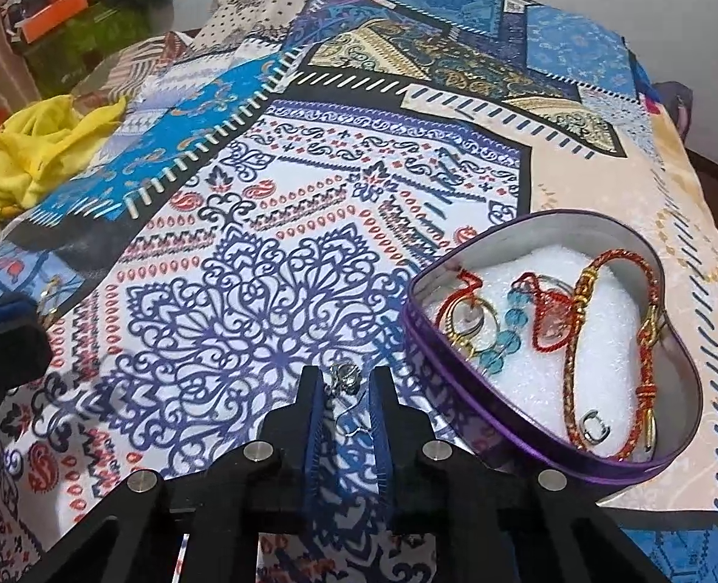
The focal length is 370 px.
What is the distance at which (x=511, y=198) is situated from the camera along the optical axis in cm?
17.6

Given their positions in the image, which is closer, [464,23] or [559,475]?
[559,475]

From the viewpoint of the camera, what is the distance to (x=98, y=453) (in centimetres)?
9.2

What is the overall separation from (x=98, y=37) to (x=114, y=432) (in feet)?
5.301

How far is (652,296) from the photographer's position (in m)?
0.101

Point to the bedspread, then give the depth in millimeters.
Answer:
(206, 310), 143 millimeters

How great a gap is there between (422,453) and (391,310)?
71 mm

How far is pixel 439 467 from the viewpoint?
7.2cm

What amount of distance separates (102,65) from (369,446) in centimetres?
127.1

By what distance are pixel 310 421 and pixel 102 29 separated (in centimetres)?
167.4

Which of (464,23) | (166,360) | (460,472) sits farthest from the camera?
(464,23)

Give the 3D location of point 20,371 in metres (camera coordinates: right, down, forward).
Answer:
(-0.089, 0.022, 0.068)

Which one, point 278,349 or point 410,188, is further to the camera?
point 410,188

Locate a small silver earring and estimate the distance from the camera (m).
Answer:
(345,376), 0.125 m

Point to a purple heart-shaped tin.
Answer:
[495, 424]

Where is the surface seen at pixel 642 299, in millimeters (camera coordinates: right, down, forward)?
(103, 3, 108)

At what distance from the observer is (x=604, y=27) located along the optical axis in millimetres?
435

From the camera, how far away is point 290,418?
8.9 centimetres

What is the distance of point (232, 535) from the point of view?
51 millimetres

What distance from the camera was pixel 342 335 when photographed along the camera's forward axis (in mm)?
135

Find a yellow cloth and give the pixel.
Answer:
(5, 177)
